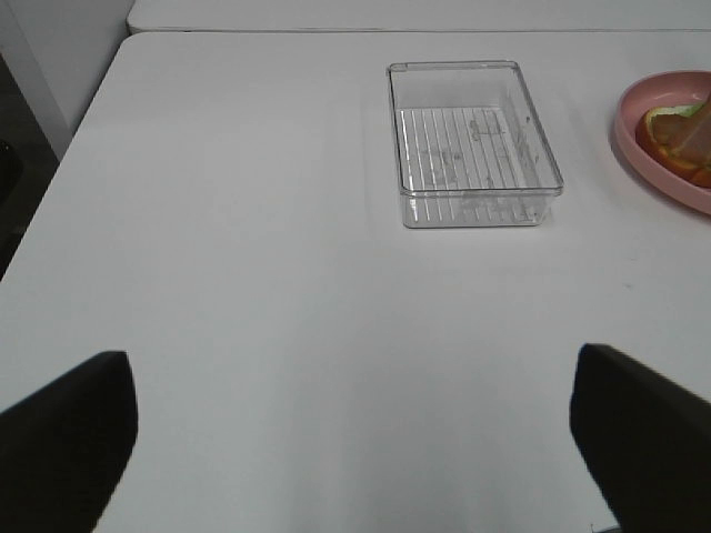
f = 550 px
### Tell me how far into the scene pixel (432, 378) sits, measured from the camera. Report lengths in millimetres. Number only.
389

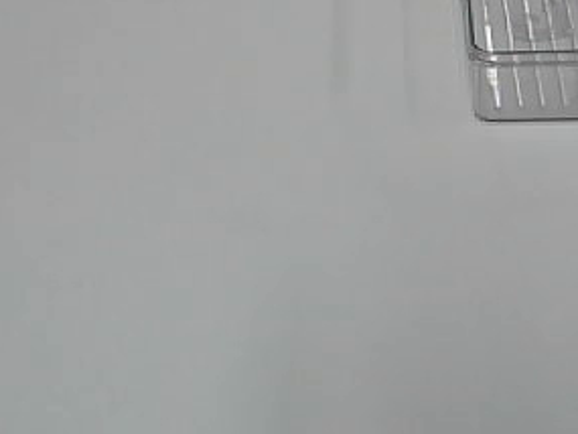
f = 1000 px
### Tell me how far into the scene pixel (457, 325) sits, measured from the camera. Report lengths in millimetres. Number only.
408

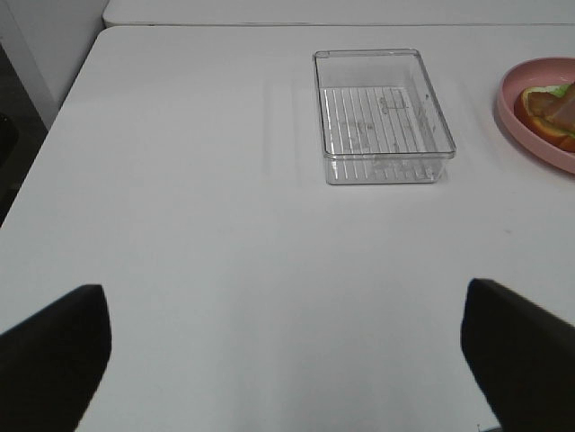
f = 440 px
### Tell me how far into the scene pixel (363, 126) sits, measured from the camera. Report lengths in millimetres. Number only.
544

